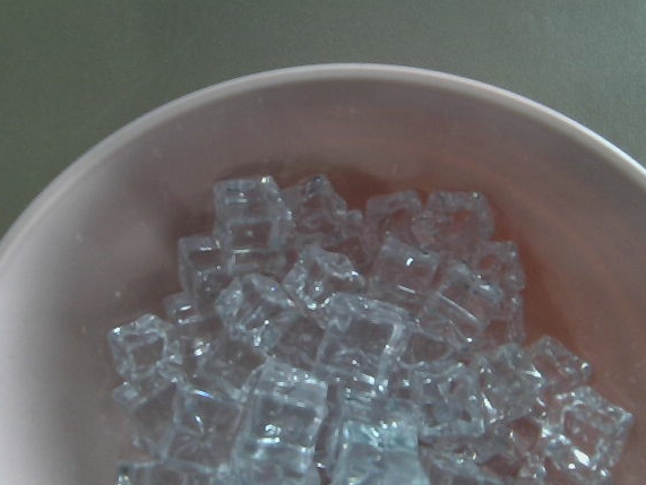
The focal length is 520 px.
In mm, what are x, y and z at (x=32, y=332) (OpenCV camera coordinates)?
(-82, 25, 145)

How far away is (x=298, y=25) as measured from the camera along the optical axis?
21.6 centimetres

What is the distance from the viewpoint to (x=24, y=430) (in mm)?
151

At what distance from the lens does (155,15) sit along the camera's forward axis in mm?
220

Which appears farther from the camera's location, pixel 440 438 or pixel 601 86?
pixel 601 86

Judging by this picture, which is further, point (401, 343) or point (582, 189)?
point (401, 343)

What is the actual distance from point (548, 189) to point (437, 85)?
4.5 centimetres

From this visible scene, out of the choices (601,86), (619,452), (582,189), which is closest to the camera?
(582,189)

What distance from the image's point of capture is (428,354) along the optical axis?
17.3cm

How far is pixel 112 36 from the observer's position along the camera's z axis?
8.70 inches

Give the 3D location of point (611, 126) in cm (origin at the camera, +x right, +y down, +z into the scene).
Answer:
(11.4, -4.6, 20.9)

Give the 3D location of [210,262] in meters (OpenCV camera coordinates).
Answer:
(-0.038, 0.007, 0.176)

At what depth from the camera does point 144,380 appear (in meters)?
0.18

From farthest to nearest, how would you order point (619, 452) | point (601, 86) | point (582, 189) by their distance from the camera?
point (601, 86)
point (619, 452)
point (582, 189)

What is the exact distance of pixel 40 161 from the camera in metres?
0.22

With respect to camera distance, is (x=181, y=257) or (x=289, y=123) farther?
(x=181, y=257)

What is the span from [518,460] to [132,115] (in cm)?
19.8

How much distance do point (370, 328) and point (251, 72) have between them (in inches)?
4.64

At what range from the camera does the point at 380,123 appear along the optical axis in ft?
0.45

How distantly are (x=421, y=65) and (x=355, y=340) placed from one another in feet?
0.38

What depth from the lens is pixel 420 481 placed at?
16.5cm

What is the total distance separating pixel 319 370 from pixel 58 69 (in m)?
0.17

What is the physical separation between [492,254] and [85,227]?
0.12 meters
